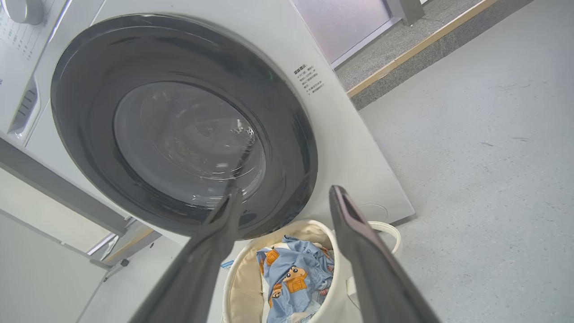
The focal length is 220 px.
Depth-wise, of the point at (243, 119) and the point at (366, 75), the nearer is the point at (243, 119).
The depth of the point at (233, 137) is 0.437 m.
Seen from the camera, the point at (291, 256) lies at a depth of 0.456 m.
The point at (171, 183) and the point at (291, 256) are 0.327 m apart.
Depth-wise, of the point at (158, 194) and the point at (279, 109), the nearer is the point at (279, 109).
